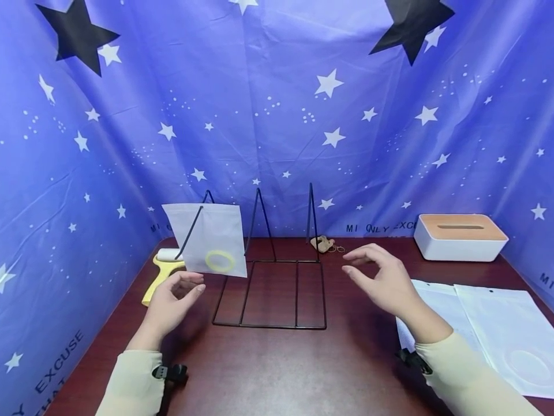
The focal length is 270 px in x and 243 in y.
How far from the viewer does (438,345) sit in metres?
0.390

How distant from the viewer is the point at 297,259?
760 millimetres

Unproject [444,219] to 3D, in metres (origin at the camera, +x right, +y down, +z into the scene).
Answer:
(0.460, 0.036, 0.740)

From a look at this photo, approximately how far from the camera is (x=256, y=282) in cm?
70.8

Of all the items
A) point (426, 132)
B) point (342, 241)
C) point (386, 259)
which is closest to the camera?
point (386, 259)

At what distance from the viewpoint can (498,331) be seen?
21.45 inches

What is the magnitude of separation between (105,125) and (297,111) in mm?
448

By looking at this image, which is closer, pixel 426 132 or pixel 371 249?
pixel 371 249

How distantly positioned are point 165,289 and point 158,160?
0.365 metres

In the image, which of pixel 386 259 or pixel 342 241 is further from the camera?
pixel 342 241

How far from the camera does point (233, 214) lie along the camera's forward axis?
558mm

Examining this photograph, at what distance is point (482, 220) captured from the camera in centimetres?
73.1

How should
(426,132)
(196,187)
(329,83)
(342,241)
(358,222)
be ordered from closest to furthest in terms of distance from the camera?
(329,83), (426,132), (196,187), (358,222), (342,241)

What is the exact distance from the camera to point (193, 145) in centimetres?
64.5

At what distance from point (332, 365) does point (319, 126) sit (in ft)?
1.746

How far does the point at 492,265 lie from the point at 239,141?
73.8cm

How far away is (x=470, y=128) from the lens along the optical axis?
0.605 meters

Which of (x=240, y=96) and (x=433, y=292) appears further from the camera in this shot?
(x=433, y=292)

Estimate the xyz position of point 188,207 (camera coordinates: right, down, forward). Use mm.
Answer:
(-185, -2, 558)

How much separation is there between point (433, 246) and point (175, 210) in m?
0.635

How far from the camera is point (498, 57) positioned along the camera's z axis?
1.709 ft

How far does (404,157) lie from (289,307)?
495 millimetres

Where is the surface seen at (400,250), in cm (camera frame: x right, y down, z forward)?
(36.1, 13.9, 78.7)
